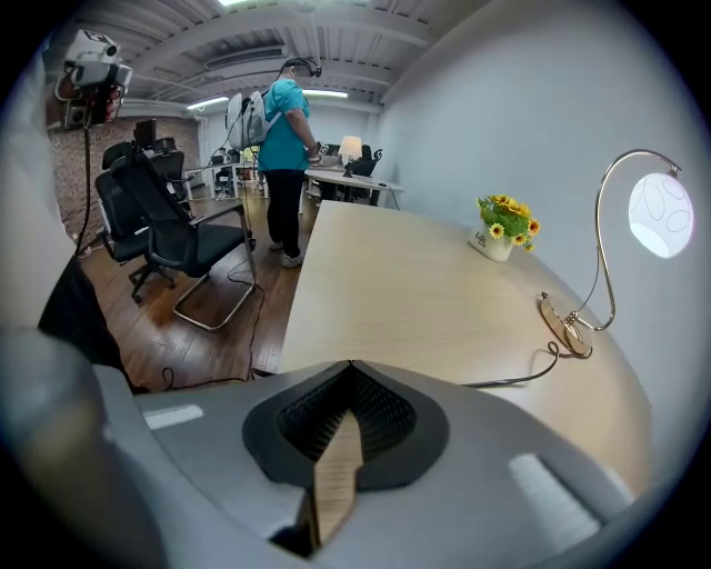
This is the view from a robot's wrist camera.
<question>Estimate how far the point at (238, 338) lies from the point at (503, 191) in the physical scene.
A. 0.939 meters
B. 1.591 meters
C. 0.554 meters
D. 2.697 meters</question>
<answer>B.</answer>
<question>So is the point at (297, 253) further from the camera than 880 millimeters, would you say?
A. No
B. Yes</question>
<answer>B.</answer>
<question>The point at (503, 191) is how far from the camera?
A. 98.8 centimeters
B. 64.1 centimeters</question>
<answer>B.</answer>
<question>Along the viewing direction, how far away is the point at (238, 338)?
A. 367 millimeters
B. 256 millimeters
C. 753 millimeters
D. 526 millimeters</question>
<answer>C.</answer>
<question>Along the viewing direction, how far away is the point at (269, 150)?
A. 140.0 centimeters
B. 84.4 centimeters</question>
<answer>B.</answer>
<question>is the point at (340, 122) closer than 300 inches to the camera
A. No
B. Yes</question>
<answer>B.</answer>
